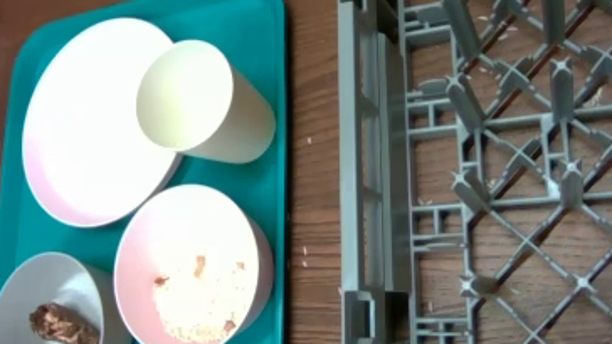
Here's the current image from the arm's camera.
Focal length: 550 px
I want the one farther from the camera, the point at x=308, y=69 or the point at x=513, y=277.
the point at x=308, y=69
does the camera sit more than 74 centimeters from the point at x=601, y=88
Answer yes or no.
no
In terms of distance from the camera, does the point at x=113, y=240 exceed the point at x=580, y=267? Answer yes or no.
yes
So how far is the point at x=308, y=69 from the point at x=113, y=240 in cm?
22 centimeters
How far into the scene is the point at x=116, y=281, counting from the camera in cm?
40 centimeters
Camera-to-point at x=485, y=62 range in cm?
35 centimeters
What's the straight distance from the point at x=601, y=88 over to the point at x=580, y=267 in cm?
11 centimeters
